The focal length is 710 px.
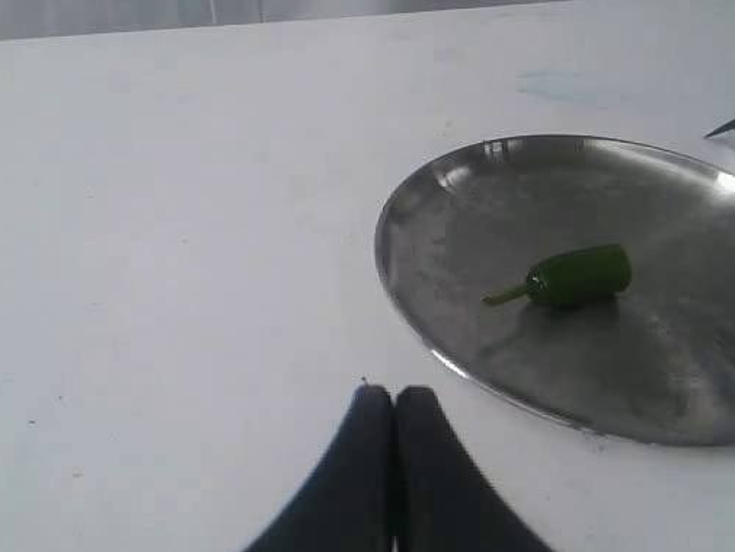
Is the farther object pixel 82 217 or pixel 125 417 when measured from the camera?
pixel 82 217

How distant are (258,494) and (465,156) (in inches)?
10.59

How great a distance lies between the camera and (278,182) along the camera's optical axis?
459 mm

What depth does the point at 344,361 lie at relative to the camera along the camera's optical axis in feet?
1.083

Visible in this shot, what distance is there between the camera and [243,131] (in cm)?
51.5

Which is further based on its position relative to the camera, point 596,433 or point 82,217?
point 82,217

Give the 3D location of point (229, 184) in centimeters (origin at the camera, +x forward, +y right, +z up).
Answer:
(45.5, -8.8, 5.8)

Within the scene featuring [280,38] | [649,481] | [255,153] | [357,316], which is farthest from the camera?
[280,38]

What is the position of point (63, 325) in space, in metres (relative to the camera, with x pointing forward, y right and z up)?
(0.344, -0.143, -0.023)

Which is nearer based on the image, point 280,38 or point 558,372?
point 558,372

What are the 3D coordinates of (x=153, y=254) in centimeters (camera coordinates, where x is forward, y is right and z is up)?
(39.2, -11.6, 1.2)

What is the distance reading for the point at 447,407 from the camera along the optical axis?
310 mm

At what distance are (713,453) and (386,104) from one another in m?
0.362

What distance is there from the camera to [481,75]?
2.036 ft

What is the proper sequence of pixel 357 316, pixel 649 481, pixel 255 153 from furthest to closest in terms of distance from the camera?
pixel 255 153 > pixel 357 316 > pixel 649 481

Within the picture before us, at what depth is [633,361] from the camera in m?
0.334

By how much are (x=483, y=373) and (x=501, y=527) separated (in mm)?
251

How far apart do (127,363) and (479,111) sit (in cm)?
34.7

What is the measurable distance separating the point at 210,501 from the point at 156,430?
0.043 meters

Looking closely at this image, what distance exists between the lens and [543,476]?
0.930 feet

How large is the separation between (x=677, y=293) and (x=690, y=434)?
0.099m

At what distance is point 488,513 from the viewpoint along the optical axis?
3.15 inches

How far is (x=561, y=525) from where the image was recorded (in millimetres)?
267
